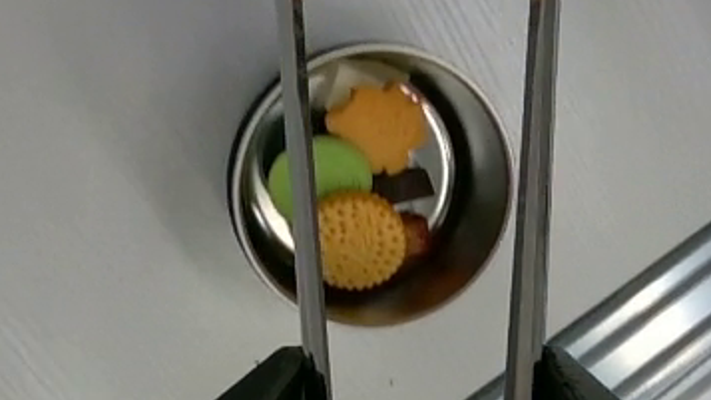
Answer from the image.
Determine whether a 20 cm forward translation of the gripper leaves the fingertips short of the point level with the bright green round biscuit at (x=339, y=164). True or false?
false
Alignment check: must the bright green round biscuit at (x=339, y=164) move left or right in the picture to be in line with the fixed gripper?
right
Express, in the camera's frame, the shift needed to bring the bright green round biscuit at (x=339, y=164) to the location of the yellow biscuit at (x=361, y=229): left/right, up/down, forward/back.
right: 0.9 cm / down: 2.8 cm / forward: 0.5 cm
